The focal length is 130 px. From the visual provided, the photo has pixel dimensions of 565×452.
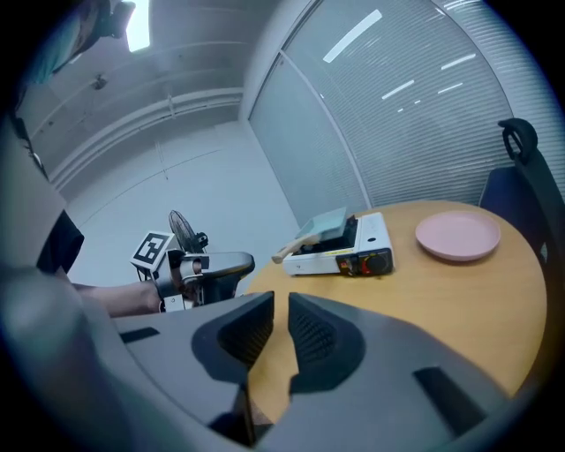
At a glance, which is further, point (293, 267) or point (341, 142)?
point (341, 142)

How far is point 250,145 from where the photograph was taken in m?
1.844

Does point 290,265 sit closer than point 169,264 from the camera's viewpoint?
No

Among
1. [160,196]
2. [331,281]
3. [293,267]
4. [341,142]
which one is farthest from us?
[160,196]

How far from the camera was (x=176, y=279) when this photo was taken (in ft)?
0.468

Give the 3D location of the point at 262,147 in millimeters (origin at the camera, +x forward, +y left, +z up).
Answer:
(1773, 299, 1141)

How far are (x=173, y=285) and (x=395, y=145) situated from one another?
1108 mm

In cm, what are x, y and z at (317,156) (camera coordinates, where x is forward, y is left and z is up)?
(113.8, -31.8, 64.4)

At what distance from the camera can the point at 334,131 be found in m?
0.881

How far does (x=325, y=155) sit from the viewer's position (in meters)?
1.066

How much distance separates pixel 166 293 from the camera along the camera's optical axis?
0.131 m

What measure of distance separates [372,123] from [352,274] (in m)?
0.934

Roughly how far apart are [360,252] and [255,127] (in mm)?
2098

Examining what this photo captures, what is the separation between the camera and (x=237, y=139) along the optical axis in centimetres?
179.1

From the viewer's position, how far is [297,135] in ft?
3.891

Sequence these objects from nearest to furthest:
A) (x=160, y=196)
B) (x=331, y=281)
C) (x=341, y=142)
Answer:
(x=331, y=281) < (x=341, y=142) < (x=160, y=196)

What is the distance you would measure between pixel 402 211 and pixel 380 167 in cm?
41.6

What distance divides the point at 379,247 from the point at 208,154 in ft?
7.099

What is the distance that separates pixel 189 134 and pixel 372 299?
2.587 meters

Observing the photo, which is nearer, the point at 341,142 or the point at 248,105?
the point at 341,142

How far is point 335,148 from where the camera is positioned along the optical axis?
37.43 inches

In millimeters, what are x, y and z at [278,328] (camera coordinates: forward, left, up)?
(279, 11, -252)

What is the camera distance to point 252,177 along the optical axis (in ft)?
5.948
